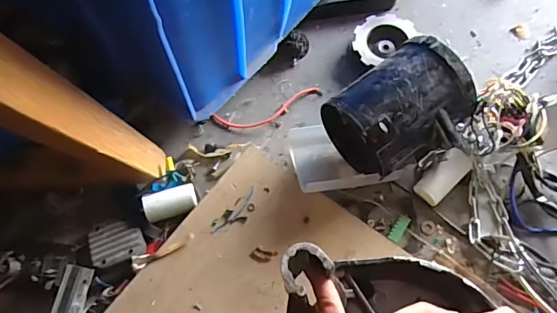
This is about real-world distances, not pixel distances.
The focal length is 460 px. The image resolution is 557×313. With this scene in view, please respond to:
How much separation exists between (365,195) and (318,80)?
17.1 cm

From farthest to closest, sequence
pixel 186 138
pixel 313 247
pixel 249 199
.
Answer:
1. pixel 186 138
2. pixel 249 199
3. pixel 313 247

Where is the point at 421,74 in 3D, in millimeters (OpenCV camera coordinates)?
(146, -83, 464)

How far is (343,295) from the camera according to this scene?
0.242 metres

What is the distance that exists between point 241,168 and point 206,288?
0.141 meters

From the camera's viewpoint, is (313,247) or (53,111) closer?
(313,247)

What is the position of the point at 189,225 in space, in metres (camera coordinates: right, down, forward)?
(-0.098, 0.077, 0.503)

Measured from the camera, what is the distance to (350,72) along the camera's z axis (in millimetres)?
615

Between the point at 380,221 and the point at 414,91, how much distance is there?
16.0 cm

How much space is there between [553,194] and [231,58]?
413 millimetres

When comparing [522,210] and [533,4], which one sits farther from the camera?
[533,4]

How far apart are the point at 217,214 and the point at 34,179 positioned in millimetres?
223

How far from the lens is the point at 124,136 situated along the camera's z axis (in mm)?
462

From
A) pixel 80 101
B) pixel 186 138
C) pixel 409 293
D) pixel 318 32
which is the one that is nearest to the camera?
pixel 409 293

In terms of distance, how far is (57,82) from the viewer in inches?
14.86

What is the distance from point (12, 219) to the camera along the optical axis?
20.82 inches

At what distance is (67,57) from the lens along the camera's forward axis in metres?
0.547

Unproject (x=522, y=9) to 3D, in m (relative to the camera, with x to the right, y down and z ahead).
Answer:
(0.354, -0.214, 0.662)

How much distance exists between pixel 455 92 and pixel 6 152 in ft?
1.651

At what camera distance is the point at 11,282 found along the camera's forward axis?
49.8 cm

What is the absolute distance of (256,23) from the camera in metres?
0.503

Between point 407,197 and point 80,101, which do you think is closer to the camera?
point 80,101

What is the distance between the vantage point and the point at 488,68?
0.617 m
